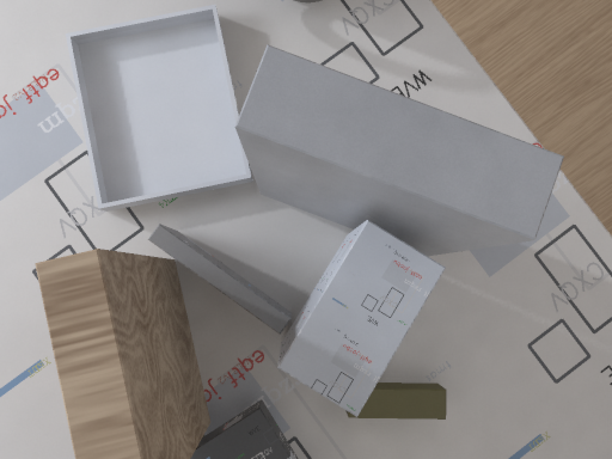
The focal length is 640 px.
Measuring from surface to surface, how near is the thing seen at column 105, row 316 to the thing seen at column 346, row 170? 3 in.
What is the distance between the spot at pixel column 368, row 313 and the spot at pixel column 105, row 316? 5 in.
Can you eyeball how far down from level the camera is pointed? 86 deg.
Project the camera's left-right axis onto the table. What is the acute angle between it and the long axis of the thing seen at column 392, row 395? 1 deg.
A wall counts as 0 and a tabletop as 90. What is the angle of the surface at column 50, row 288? 90 deg.
